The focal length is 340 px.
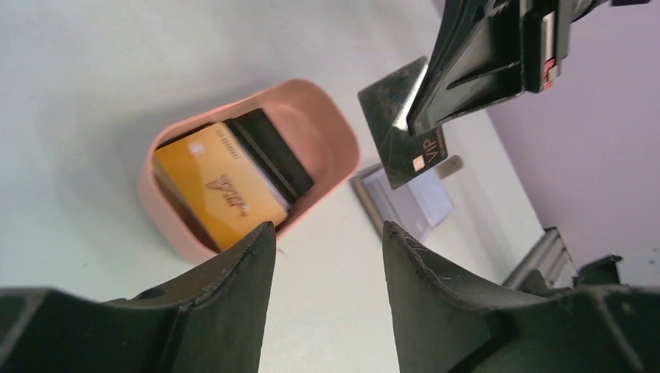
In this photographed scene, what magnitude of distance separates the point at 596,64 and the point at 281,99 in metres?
0.65

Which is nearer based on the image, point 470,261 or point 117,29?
point 117,29

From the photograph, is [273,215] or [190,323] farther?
[273,215]

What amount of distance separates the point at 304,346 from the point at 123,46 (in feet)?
0.89

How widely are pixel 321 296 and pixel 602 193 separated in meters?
0.68

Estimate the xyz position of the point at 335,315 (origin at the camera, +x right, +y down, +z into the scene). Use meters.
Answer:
(0.003, 0.111, 0.290)

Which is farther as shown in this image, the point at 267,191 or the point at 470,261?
the point at 470,261

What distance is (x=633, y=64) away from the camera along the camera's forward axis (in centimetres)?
59.8

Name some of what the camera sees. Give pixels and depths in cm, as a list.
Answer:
- peach tray (336, 136): 32.0 cm

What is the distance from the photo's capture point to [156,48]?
0.27m

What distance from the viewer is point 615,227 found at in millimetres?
664

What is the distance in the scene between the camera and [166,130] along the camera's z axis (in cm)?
20.7

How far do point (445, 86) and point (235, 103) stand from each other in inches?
5.98

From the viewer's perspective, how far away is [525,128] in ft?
2.41

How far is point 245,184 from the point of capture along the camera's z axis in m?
0.24

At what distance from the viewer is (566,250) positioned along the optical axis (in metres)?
0.72

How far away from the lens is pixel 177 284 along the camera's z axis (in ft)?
0.26

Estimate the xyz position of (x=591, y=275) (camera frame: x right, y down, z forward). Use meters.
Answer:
(0.346, 0.117, 0.442)
